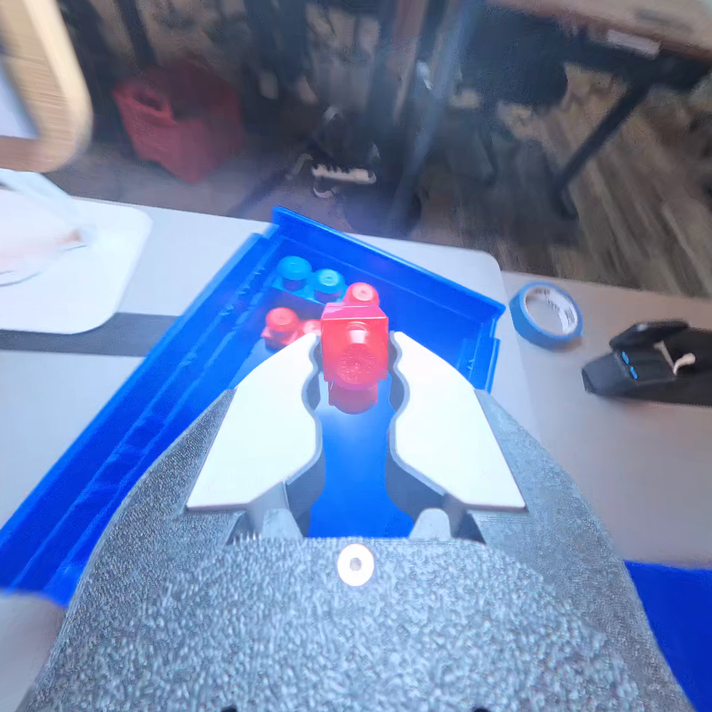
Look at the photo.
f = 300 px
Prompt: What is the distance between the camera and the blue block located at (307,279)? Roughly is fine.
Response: ~27 centimeters

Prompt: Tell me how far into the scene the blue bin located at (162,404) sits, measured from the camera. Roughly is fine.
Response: ~21 centimeters

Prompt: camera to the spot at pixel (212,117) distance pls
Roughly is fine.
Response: ~125 centimeters

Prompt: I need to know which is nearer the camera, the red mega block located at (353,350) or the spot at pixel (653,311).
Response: The red mega block located at (353,350)

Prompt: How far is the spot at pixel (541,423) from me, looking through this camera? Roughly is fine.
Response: ~36 centimeters

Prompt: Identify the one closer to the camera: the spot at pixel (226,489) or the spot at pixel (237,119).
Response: The spot at pixel (226,489)

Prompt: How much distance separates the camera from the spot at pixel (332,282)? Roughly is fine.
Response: ~26 centimeters

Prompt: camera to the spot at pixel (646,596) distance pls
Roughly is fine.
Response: ~27 centimeters

